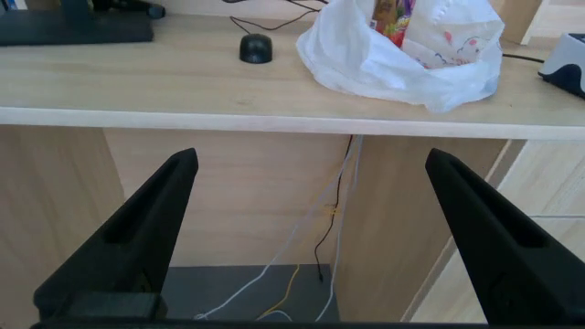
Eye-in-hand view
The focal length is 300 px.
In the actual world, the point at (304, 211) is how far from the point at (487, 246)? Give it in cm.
approx 101.6 cm
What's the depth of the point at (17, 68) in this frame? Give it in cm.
38.6 cm or so.
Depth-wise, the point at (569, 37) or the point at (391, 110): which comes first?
Looks like the point at (391, 110).
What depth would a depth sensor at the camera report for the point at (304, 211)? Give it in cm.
Somewhere near 110.1 cm.
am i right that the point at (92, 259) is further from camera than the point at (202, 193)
no
